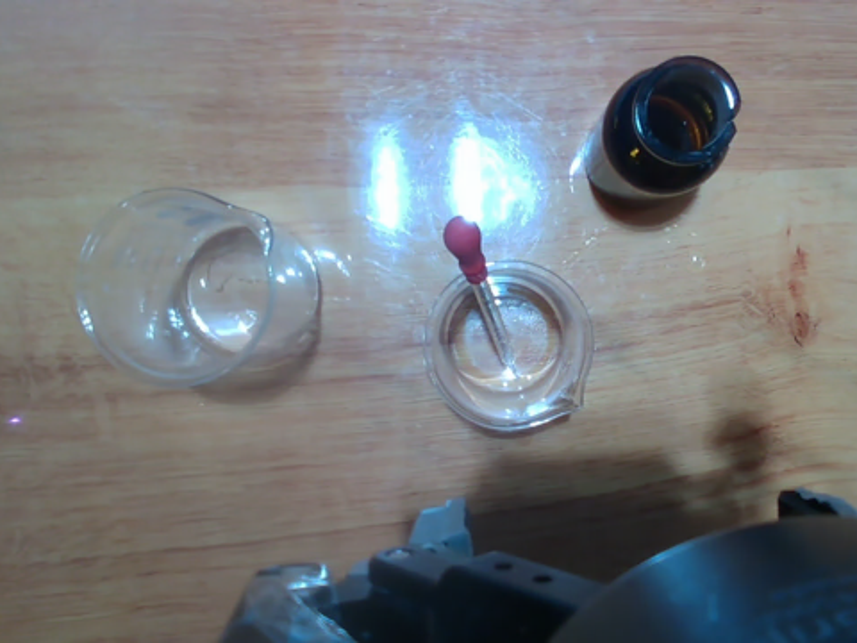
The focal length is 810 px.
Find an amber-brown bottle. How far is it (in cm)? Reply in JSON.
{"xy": [663, 136], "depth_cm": 33.0}
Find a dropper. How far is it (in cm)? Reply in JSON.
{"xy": [459, 234], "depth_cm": 30.0}
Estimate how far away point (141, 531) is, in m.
0.428
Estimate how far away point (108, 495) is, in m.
0.428
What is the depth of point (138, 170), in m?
0.423
